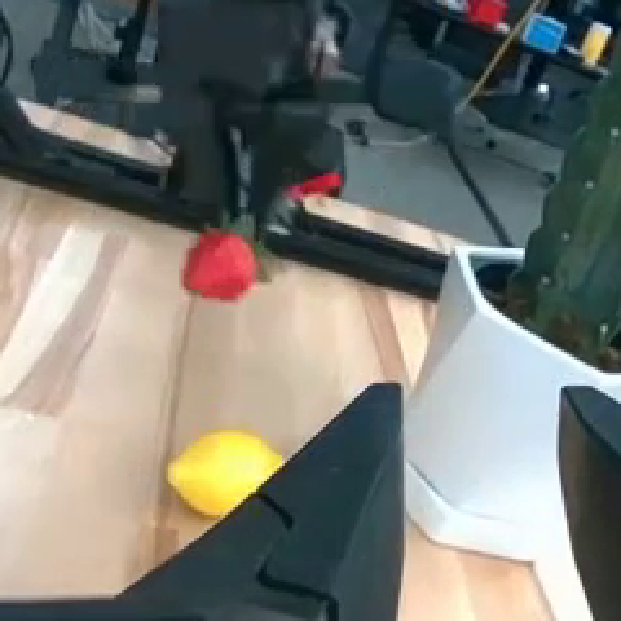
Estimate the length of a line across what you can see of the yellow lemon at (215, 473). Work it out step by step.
Real span ≈ 4.7 cm
Edges: (185, 501), (258, 435)
Span in the image = √((258 - 185)² + (501 - 435)²) = 98 px
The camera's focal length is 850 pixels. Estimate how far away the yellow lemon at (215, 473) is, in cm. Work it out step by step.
Distance from the camera = focal length × real span / span in the image = 850 × 4.7 / 98 = 40.8 cm
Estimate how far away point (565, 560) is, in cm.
50.6
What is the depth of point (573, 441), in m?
0.103
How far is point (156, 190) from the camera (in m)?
0.704
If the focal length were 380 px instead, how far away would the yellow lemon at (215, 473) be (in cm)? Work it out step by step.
Distance from the camera = focal length × real span / span in the image = 380 × 4.7 / 98 = 18.2 cm
